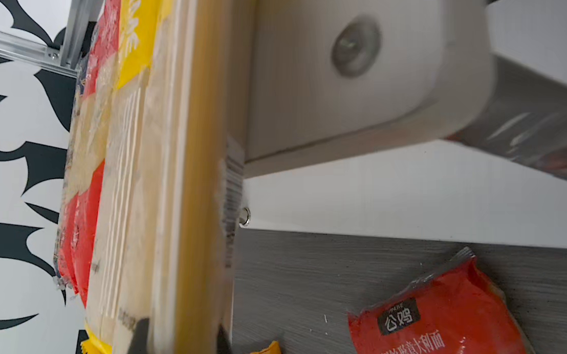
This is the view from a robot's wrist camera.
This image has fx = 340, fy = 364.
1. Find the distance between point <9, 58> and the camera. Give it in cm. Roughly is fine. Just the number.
54
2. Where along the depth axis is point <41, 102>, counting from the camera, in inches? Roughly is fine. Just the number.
23
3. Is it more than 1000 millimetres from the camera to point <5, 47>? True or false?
false
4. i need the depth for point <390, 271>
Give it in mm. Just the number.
481
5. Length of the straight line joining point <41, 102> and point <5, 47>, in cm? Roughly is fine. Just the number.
12
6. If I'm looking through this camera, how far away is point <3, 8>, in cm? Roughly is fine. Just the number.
46
